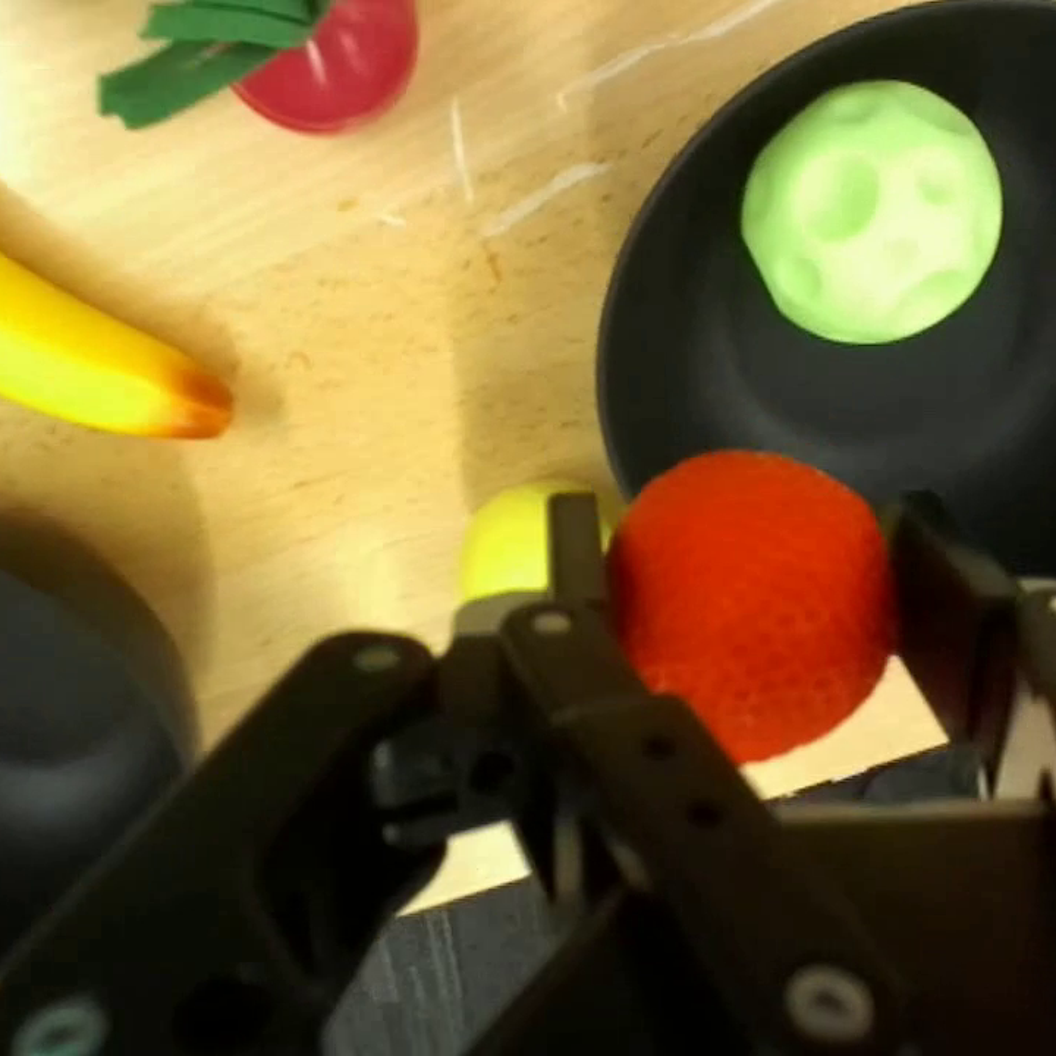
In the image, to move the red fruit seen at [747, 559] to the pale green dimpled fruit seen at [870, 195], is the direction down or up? up
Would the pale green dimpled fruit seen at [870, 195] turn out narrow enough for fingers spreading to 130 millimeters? yes
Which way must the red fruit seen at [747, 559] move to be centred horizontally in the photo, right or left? left
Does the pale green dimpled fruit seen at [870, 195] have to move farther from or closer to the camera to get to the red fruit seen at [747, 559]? closer
